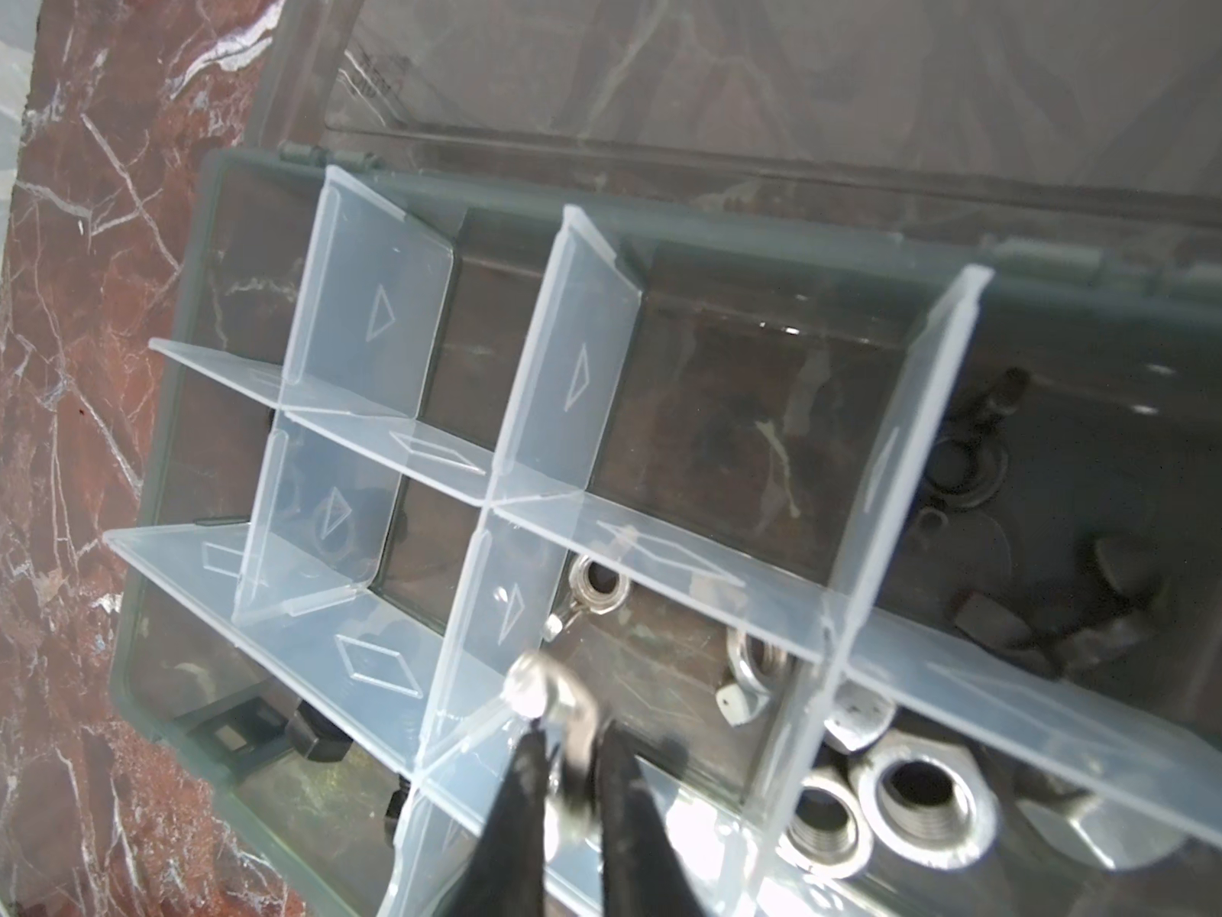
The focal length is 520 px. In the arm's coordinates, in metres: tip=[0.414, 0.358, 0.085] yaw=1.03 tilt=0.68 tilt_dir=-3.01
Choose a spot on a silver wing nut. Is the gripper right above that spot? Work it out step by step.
Silver wing nut: pixel (548, 685)
Spot straight below the gripper: (560, 758)
Offset right in the picture: about -0.005 m
Offset up in the picture: about 0.010 m
Picture right, in the arm's axes = (cos(yaw), sin(yaw)) = (cos(1.03), sin(1.03)) = (0.515, 0.857)
Picture up, in the arm's axes = (-sin(yaw), cos(yaw)) = (-0.857, 0.515)
Move = offset right * picture right + offset up * picture up = -0.005 * (0.515, 0.857) + 0.010 * (-0.857, 0.515) = (-0.011, 0.001) m
Target = tip + move = (0.414, 0.358) + (-0.011, 0.001) = (0.403, 0.359) m
Length of the move = sqrt((-0.011)^2 + 0.001^2) = 0.011 m
Lined up (within 0.02 m)? 0.011 < 0.02, so yes
